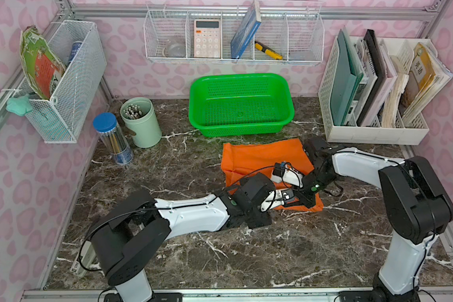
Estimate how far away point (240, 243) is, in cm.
85.9
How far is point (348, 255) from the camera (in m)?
0.834
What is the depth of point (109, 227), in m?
0.486
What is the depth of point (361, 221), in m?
0.895
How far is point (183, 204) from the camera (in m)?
0.545
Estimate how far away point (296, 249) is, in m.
0.846
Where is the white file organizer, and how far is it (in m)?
(356, 89), 0.883 m
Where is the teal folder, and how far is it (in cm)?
(347, 81), 88.2 cm
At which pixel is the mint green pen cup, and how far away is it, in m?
(139, 111), 0.956 m
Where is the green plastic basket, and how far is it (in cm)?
(226, 104), 120.8 cm
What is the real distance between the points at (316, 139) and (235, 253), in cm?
39.9
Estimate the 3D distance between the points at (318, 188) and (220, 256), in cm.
33.6
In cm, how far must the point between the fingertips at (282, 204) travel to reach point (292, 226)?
6.6
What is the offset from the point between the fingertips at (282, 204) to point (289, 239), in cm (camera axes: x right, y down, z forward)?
1.1, 9.0, -4.4
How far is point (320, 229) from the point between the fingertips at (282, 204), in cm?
13.0
